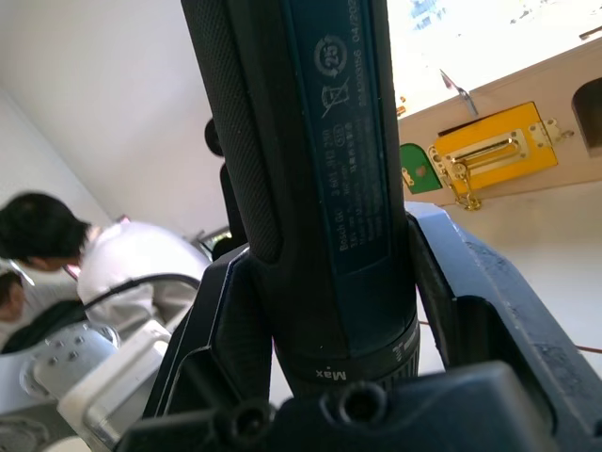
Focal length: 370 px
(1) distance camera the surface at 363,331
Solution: The z-distance from the camera to the surface at 363,331 is 7.4 cm.
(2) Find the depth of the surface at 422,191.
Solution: The surface at 422,191 sits 51.3 cm from the camera.
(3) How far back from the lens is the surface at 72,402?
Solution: The surface at 72,402 has a depth from the camera of 15.9 cm.
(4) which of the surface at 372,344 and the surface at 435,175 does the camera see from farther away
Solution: Comparing the surface at 372,344 with the surface at 435,175, the object at greater depth is the surface at 435,175.
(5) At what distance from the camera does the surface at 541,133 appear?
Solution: The surface at 541,133 sits 37.0 cm from the camera.
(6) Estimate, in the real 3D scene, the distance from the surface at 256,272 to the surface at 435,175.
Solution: The Euclidean distance from the surface at 256,272 to the surface at 435,175 measures 45.3 cm.
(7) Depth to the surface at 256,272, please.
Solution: From the viewpoint of this photo, the surface at 256,272 is 7.5 cm away.
